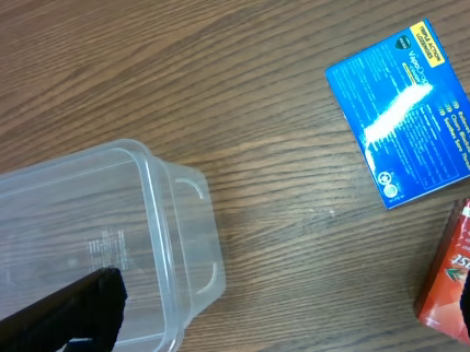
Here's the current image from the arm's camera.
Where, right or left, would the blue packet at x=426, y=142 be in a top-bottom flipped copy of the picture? right
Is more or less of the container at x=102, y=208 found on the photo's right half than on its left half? less
